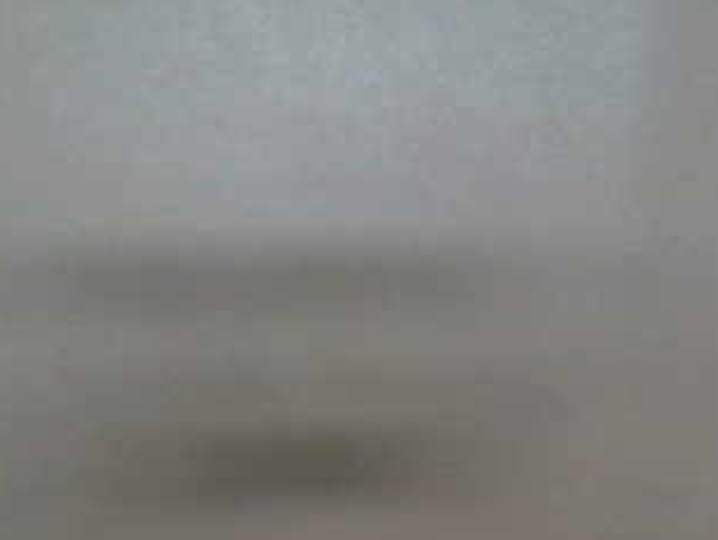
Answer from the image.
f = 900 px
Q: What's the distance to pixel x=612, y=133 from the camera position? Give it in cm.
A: 43.2
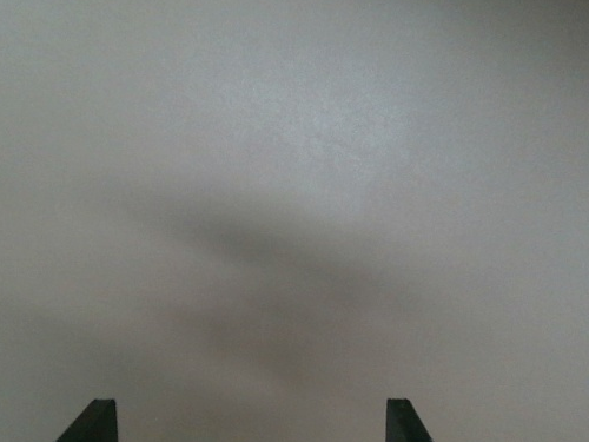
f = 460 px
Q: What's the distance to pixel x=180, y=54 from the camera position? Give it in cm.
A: 37.5
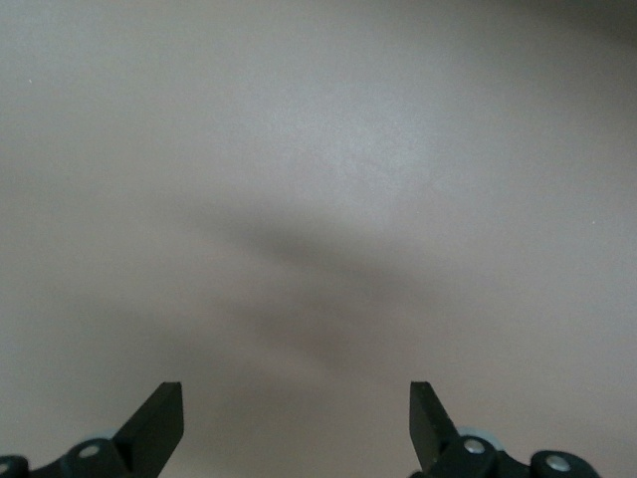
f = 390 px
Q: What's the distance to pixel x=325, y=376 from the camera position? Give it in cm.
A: 40.9
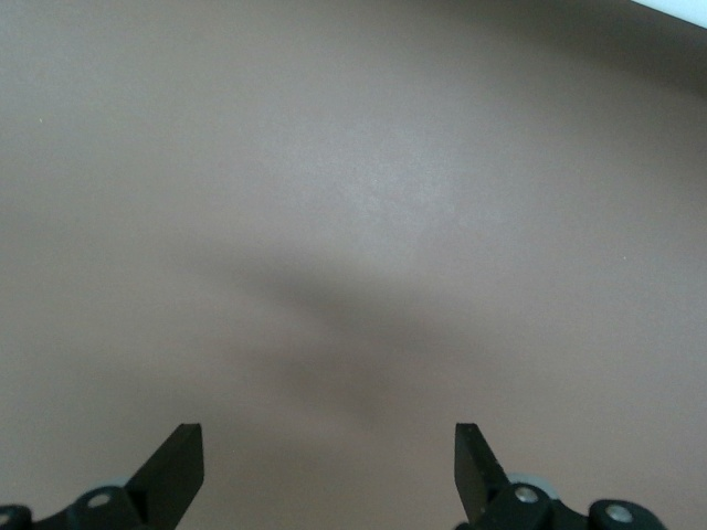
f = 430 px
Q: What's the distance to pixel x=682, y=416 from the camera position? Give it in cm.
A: 41.3
